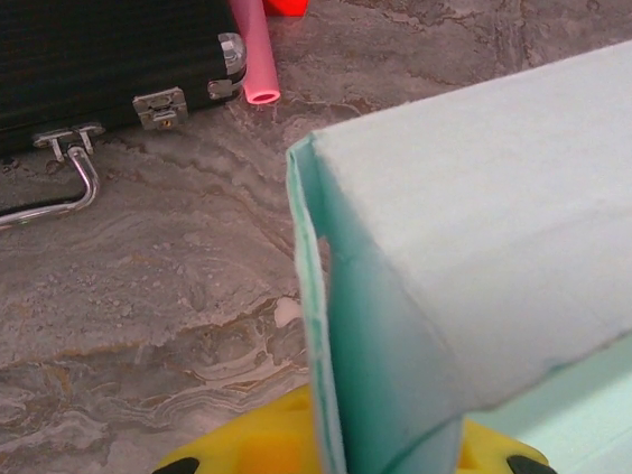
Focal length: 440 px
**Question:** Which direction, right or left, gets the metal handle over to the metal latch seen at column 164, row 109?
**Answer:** right

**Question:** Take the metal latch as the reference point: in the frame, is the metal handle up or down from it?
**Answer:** down

